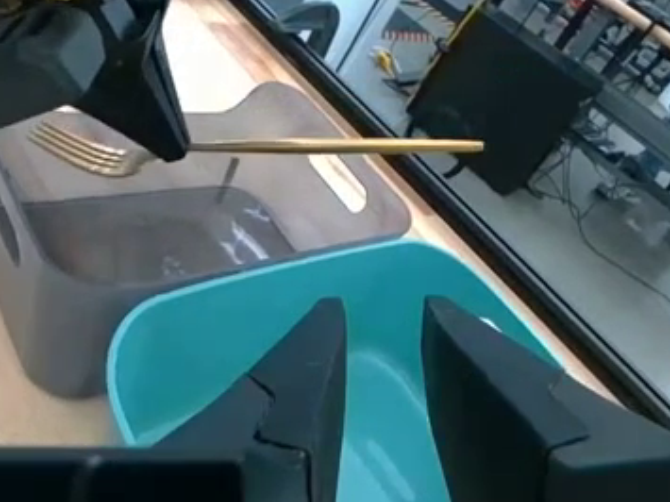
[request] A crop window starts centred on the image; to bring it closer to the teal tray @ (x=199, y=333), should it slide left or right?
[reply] left
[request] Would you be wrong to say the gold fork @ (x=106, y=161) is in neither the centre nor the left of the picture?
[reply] yes
